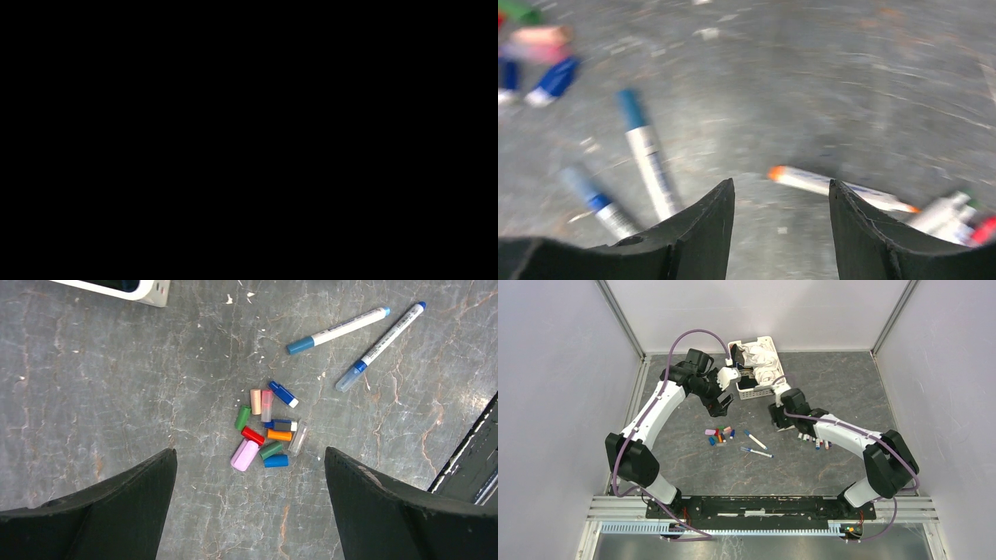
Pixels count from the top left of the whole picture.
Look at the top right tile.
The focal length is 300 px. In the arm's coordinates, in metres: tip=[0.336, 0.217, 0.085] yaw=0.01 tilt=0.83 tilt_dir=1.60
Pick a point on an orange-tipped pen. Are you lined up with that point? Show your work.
Orange-tipped pen: pixel (810, 180)
Spot straight below the gripper: (785, 168)
Offset right in the picture ≈ 0.019 m
Offset up in the picture ≈ -0.009 m
Picture right, in the arm's axes = (cos(yaw), sin(yaw)) = (cos(0.01), sin(0.01)) = (1.000, 0.010)
Picture up, in the arm's axes = (-sin(yaw), cos(yaw)) = (-0.010, 1.000)
Move = offset right × picture right + offset up × picture up = 0.019 × (1.000, 0.010) + (-0.009) × (-0.010, 1.000) = (0.019, -0.009) m
Target = tip + move = (0.336, 0.217) + (0.019, -0.009) = (0.355, 0.208) m
Distance to move = √(0.019² + (-0.009)²) = 0.021 m
Lined up (within 0.02 m)? 0.021 ≥ 0.02, so no
